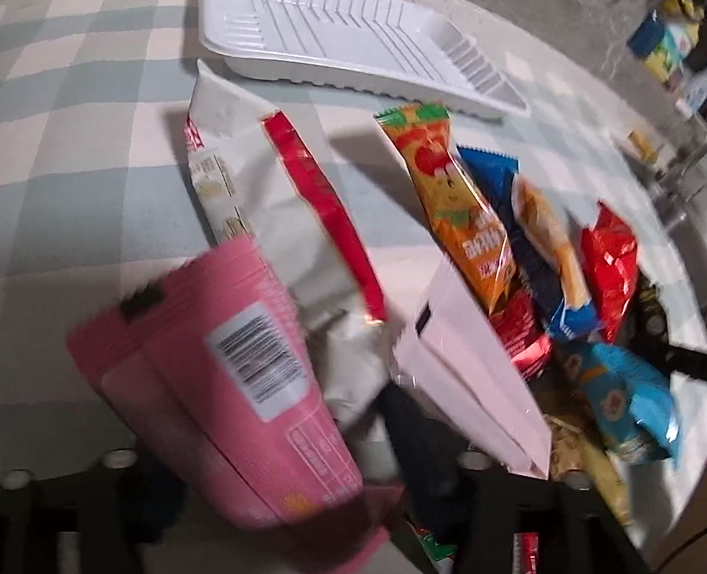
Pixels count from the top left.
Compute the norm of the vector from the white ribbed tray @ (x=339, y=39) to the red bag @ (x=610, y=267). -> 27.5 centimetres
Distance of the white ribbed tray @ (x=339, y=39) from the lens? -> 27.3 centimetres
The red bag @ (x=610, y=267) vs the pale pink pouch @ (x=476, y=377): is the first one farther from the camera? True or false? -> True
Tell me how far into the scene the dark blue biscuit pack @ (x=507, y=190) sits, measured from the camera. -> 20.1 centimetres
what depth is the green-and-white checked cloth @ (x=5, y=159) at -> 11.9 centimetres
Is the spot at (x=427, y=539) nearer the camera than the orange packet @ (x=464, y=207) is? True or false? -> True
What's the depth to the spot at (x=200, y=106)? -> 14.3 centimetres
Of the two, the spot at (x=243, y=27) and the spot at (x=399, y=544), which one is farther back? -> The spot at (x=243, y=27)
